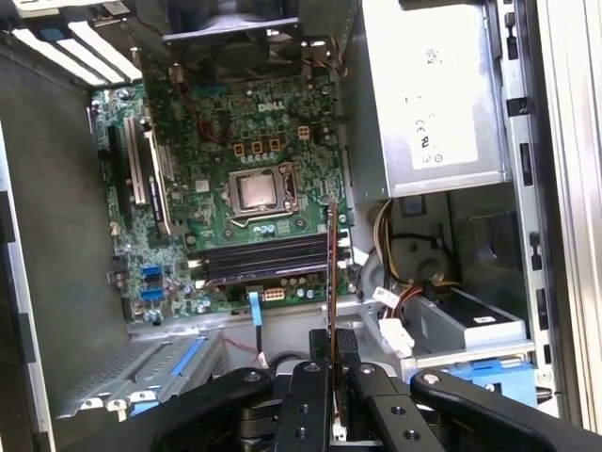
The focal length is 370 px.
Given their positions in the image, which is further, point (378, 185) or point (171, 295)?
point (171, 295)

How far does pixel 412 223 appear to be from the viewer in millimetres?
394

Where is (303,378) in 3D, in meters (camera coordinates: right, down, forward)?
(0.000, 0.044, 0.110)

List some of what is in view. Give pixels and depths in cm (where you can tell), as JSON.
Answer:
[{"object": "power supply", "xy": [433, 104], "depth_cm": 23.8}, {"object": "processor socket", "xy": [256, 191], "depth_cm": 37.7}, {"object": "loose cables", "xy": [400, 301]}]

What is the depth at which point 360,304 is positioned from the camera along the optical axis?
39.3 centimetres

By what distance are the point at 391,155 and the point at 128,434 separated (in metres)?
0.208

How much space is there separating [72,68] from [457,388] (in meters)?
0.387

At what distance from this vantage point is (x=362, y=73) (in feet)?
0.863

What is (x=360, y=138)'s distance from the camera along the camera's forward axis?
0.309m

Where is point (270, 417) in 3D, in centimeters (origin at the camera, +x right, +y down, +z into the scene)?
(-0.9, 5.3, 10.4)

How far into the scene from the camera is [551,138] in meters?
0.225

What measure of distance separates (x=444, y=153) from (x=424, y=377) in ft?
0.555

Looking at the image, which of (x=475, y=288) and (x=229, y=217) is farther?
(x=229, y=217)

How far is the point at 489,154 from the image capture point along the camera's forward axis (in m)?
0.239

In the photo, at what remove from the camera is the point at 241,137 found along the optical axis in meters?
0.380

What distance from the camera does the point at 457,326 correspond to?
25.4cm

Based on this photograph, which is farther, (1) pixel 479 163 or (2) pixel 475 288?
(2) pixel 475 288

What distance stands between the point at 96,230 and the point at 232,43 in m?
0.222
